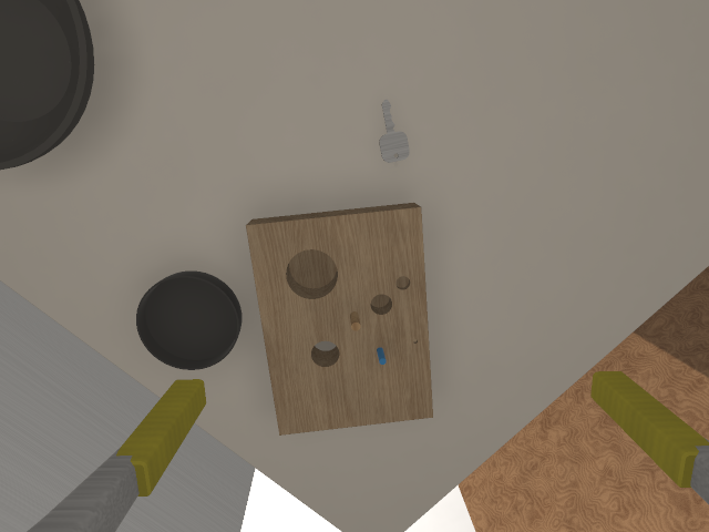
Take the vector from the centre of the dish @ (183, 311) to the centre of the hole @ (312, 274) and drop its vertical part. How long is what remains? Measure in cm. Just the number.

12.0

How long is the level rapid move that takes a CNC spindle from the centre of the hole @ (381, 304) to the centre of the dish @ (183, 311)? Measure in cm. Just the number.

17.0

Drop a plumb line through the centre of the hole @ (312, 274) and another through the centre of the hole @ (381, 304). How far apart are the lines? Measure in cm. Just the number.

6.5

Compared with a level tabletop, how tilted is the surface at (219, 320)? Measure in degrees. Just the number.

0

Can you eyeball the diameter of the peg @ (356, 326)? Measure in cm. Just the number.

0.8

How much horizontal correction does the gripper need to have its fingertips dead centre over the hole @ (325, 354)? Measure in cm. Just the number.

11.2

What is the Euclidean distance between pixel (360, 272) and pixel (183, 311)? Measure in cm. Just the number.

16.7

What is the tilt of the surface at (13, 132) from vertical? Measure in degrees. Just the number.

49

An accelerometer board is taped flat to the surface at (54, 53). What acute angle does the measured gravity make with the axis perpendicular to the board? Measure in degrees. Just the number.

0

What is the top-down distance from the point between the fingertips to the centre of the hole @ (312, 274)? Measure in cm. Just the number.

5.0

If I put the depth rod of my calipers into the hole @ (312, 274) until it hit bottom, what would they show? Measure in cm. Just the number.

3.0

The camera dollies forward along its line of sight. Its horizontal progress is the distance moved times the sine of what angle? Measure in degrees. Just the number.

15

